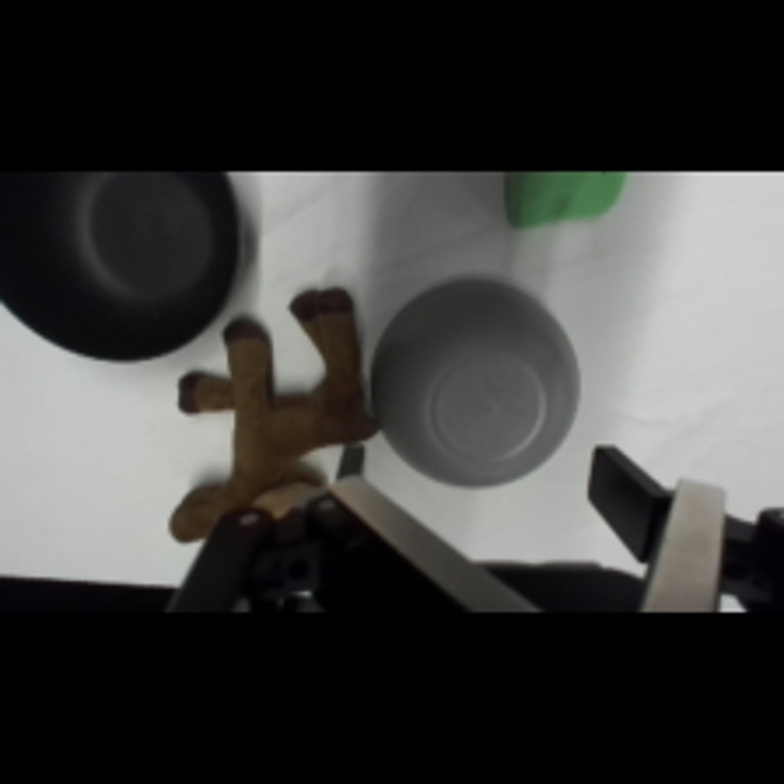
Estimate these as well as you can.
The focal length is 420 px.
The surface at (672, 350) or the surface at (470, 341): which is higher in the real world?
The surface at (470, 341).
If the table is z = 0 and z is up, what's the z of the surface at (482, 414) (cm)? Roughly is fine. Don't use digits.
Six centimetres.
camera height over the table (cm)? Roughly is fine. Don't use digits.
Thirty-five centimetres.
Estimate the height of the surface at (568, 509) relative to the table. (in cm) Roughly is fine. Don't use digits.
Zero centimetres.
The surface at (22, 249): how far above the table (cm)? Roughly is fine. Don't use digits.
Three centimetres.
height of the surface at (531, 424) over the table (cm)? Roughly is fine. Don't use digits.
Six centimetres.
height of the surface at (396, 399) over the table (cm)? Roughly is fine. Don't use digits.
Four centimetres.
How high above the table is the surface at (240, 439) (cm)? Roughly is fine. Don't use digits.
Five centimetres.
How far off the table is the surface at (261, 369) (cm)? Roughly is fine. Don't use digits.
Three centimetres.
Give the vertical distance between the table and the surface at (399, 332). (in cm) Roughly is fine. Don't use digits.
Two centimetres.
